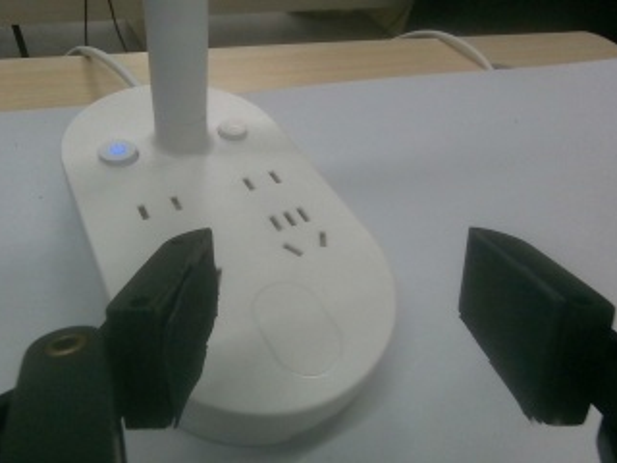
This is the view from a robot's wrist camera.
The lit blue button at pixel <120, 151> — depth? About 17.2 cm.
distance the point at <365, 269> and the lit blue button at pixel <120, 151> Around 11.1 cm.
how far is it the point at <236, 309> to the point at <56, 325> 7.2 cm
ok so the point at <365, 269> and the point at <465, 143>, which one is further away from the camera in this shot Probably the point at <465, 143>.
